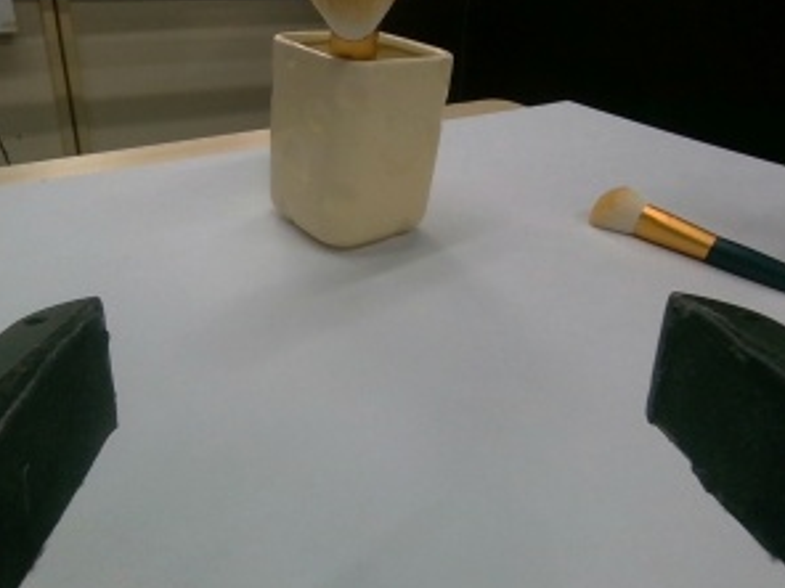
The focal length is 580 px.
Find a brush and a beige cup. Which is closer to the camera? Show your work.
Brush: at (627, 215), depth ≈ 37.9 cm
Beige cup: at (356, 107), depth ≈ 28.9 cm
Depths: 28.9 < 37.9
Closer to the camera: beige cup
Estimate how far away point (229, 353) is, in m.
0.253
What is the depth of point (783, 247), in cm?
38.9
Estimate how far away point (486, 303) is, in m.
0.303
